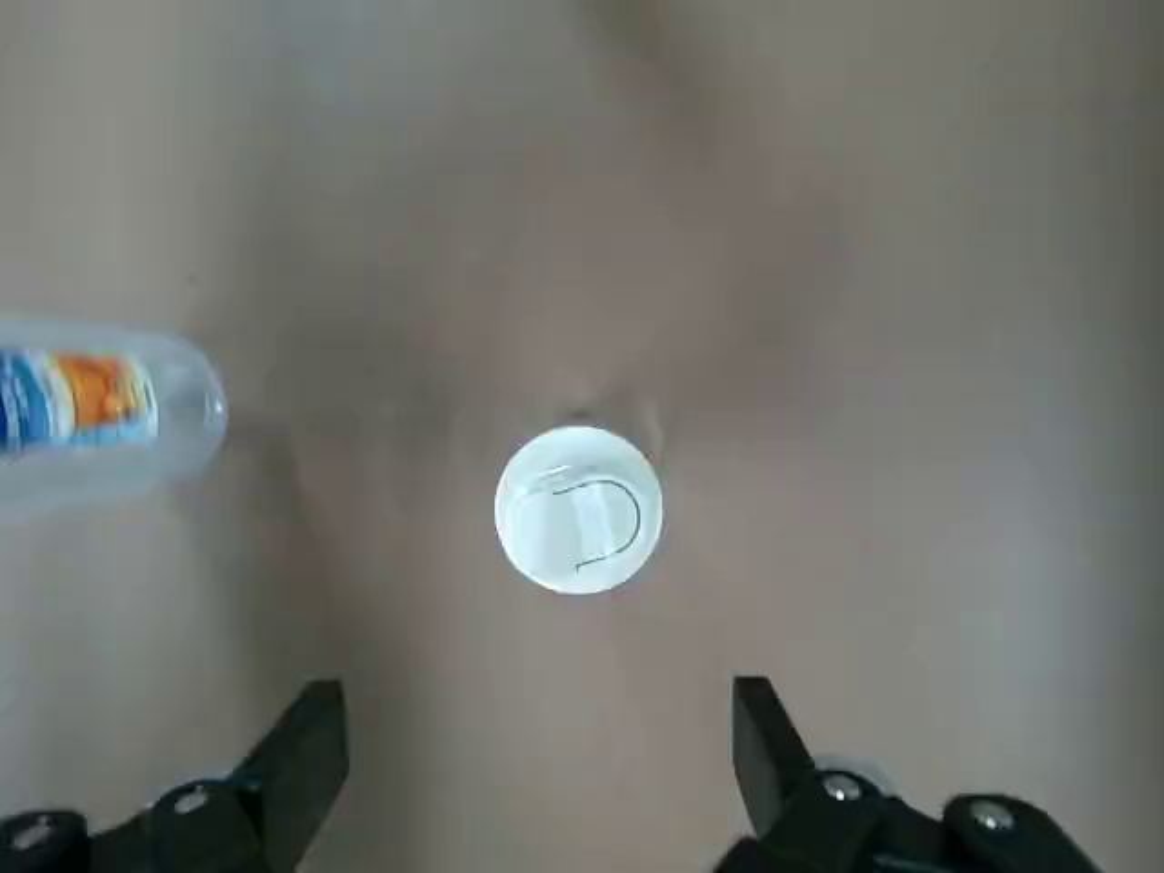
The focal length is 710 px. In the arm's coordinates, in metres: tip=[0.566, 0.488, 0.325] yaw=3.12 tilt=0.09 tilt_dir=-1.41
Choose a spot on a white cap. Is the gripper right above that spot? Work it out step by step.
White cap: at (579, 495)
Going straight down, the gripper lands at: (581, 508)
Gap right in the image ≈ 0.006 m
Gap up in the image ≈ 0.035 m
Image right, in the arm's axes = (cos(yaw), sin(yaw)) = (cos(3.12), sin(3.12)) = (-1.000, 0.022)
Image up, in the arm's axes = (-sin(yaw), cos(yaw)) = (-0.022, -1.000)
Move = gap right · image right + gap up · image up = 0.006 · (-1.000, 0.022) + 0.035 · (-0.022, -1.000) = (-0.007, -0.035) m
Goal = tip + move = (0.566, 0.488) + (-0.007, -0.035) = (0.559, 0.453) m
Distance to move = √((-0.007)² + (-0.035)²) = 0.036 m
Lined up (within 0.02 m)? 0.036 ≥ 0.02, so no
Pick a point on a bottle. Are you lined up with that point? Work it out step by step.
Bottle: at (111, 410)
Going straight down, the gripper lands at: (581, 508)
Gap right in the image ≈ -0.236 m
Gap up in the image ≈ 0.067 m
Image right, in the arm's axes = (cos(yaw), sin(yaw)) = (cos(3.12), sin(3.12)) = (-1.000, 0.022)
Image up, in the arm's axes = (-sin(yaw), cos(yaw)) = (-0.022, -1.000)
Move = gap right · image right + gap up · image up = -0.236 · (-1.000, 0.022) + 0.067 · (-0.022, -1.000) = (0.235, -0.072) m
Goal = tip + move = (0.566, 0.488) + (0.235, -0.072) = (0.801, 0.416) m
Distance to move = √(0.235² + (-0.072)²) = 0.246 m
Lined up (within 0.02 m)? 0.246 ≥ 0.02, so no
